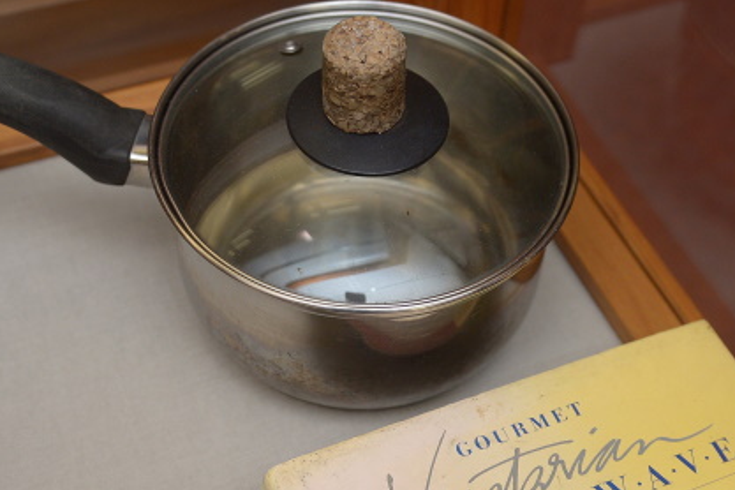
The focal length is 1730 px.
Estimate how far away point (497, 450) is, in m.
0.63
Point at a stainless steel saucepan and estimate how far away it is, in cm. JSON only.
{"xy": [286, 184], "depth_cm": 68.4}
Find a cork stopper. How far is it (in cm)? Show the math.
Pixel: (363, 74)
Endpoints: (363, 16), (363, 133)
Span in the image = 133 - 16 = 117 px
Physical span ≈ 4.2 cm
Depth = focal length · physical span / span in the image = 1730 · 4.2 / 117 = 62.1 cm
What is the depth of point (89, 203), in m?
0.77
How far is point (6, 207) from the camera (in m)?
0.76
